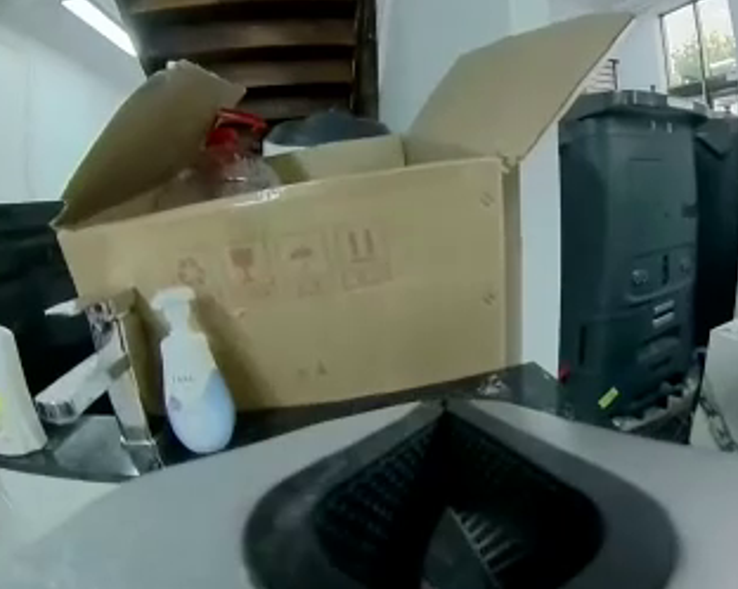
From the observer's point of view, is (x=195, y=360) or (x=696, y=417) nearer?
(x=195, y=360)

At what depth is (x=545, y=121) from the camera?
328 mm

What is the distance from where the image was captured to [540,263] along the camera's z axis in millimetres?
661

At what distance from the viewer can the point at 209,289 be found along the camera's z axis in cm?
37.4

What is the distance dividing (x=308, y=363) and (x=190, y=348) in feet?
0.432

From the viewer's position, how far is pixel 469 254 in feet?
1.239

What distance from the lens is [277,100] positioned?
2.038 meters

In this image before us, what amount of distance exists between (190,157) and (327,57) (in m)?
1.578

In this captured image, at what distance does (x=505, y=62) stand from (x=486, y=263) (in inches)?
15.01

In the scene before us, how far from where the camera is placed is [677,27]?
3583mm

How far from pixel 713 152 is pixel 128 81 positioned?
13.655 feet

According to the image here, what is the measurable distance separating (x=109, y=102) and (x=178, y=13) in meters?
1.987

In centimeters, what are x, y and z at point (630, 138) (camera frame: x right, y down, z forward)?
(64.4, -37.4, 68.2)

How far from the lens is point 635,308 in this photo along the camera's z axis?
31.34 inches

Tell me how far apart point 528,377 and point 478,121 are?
373 millimetres

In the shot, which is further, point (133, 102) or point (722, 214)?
point (722, 214)

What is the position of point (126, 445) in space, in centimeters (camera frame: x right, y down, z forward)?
(-27.4, 17.6, 37.2)

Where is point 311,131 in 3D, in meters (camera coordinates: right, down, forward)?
(-0.217, -0.565, 1.177)

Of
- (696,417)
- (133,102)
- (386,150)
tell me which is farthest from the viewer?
(386,150)

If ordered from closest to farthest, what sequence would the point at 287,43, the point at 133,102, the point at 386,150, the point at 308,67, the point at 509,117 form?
1. the point at 133,102
2. the point at 509,117
3. the point at 386,150
4. the point at 287,43
5. the point at 308,67

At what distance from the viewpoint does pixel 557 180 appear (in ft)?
2.031

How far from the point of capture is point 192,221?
34.3 cm
